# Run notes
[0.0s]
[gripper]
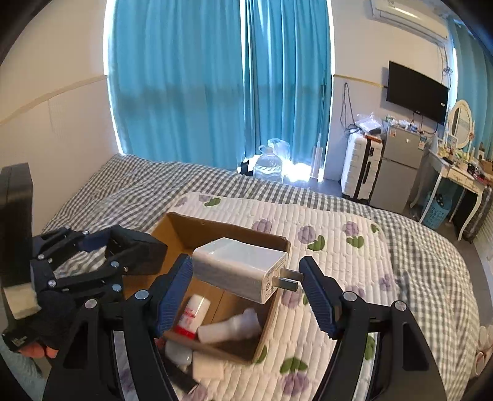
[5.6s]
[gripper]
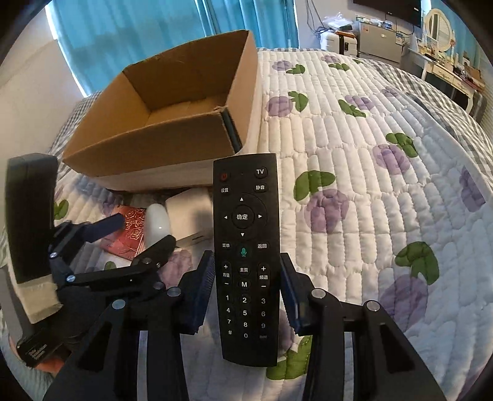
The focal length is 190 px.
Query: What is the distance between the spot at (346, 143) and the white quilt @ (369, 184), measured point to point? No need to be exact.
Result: ~2 in
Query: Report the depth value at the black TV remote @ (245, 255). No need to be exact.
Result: ~4 in
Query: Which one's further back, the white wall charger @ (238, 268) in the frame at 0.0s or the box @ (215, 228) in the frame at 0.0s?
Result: the box
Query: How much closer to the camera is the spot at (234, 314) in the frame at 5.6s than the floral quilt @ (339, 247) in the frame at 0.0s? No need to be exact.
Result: 10 in
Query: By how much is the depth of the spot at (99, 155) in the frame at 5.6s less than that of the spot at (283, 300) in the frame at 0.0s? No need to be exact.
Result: 7 in
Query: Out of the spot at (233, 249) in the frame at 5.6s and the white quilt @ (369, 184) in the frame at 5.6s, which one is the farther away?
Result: the white quilt @ (369, 184) in the frame at 5.6s
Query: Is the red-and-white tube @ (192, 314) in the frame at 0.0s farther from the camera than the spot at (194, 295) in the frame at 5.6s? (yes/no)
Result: yes
